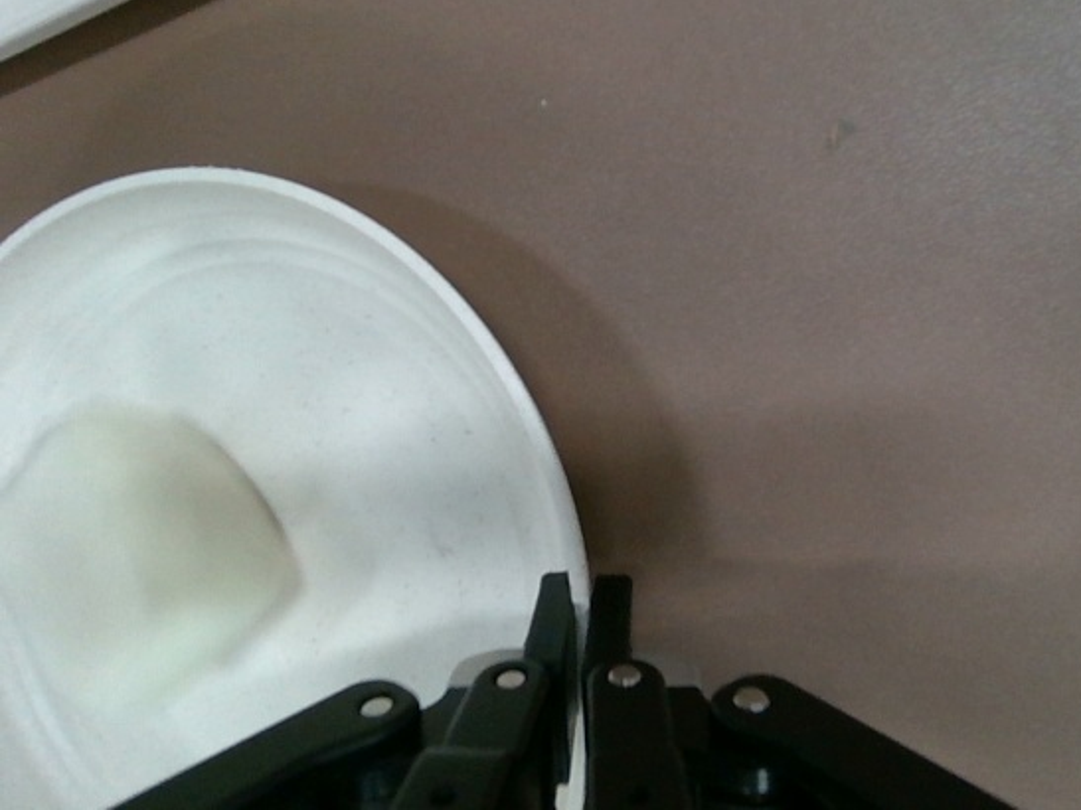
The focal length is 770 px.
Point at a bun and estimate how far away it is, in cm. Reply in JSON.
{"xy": [139, 554], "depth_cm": 19.5}
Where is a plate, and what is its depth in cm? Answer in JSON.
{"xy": [356, 354], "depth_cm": 17.6}
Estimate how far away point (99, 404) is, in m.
0.19
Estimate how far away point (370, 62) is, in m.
0.17
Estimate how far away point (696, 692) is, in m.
0.12
